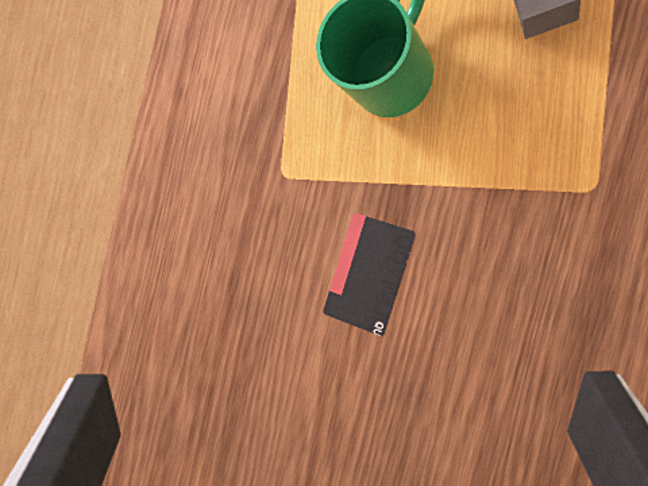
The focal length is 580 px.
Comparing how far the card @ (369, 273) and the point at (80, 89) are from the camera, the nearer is the card @ (369, 273).
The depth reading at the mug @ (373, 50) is 46 centimetres.
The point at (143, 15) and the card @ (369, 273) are 150 centimetres apart.
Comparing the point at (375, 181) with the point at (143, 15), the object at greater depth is the point at (143, 15).
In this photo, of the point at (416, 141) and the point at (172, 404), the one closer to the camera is the point at (416, 141).
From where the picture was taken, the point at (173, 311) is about 52 centimetres away.
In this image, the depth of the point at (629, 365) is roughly 39 centimetres.
